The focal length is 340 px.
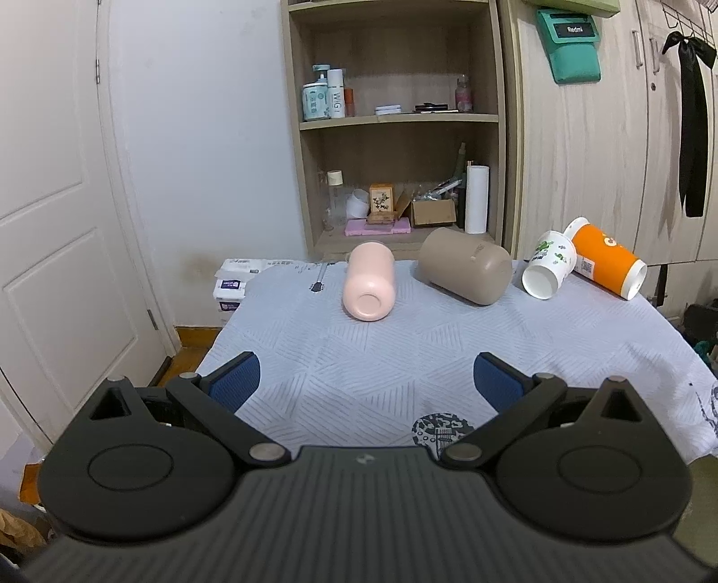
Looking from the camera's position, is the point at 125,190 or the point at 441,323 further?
the point at 125,190

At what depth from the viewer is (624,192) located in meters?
0.63

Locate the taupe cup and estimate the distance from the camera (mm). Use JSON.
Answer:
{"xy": [467, 265], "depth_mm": 375}

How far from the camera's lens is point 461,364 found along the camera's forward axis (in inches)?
12.14

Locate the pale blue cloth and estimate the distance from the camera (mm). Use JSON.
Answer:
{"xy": [404, 358], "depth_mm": 326}

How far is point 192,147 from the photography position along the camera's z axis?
1065 mm

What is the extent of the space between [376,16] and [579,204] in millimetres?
699

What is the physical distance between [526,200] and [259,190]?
88.1 centimetres

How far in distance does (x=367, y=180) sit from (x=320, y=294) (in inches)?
25.90

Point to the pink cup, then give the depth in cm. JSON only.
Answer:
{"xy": [368, 282], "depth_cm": 36.4}

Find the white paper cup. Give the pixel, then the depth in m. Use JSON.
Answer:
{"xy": [548, 265], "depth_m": 0.374}

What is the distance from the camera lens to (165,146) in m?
1.06

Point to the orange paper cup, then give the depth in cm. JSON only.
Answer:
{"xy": [606, 263], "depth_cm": 38.2}

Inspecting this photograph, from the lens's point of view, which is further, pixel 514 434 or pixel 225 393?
pixel 225 393

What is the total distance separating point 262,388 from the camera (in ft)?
0.97

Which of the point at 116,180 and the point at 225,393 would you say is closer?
the point at 225,393

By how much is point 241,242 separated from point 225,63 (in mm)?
689

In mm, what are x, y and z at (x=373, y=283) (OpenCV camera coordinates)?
(11, 6, 364)

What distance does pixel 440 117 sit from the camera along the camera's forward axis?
68.1 cm

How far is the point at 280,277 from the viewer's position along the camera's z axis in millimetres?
506

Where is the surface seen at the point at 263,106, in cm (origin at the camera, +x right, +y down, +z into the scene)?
(-33.7, -57.7, 99.3)

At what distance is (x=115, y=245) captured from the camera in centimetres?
107.5
